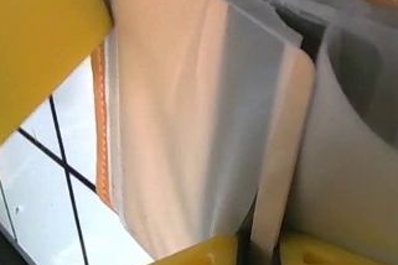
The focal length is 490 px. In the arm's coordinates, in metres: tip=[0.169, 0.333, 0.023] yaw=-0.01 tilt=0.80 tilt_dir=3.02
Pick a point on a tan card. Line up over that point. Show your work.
Tan card: at (199, 111)
Spot straight below the gripper: (258, 260)
Gap right in the picture ≈ -0.014 m
Gap up in the picture ≈ 0.027 m
Picture right, in the arm's axes = (cos(yaw), sin(yaw)) = (cos(-0.01), sin(-0.01)) = (1.000, -0.010)
Picture up, in the arm's axes = (-sin(yaw), cos(yaw)) = (0.010, 1.000)
Move = gap right × picture right + gap up × picture up = -0.014 × (1.000, -0.010) + 0.027 × (0.010, 1.000) = (-0.014, 0.027) m
Goal = tip + move = (0.169, 0.333) + (-0.014, 0.027) = (0.155, 0.360) m
Length of the move = √((-0.014)² + 0.027²) = 0.030 m
Lined up already (within 0.02 m)? 0.030 ≥ 0.02, so no
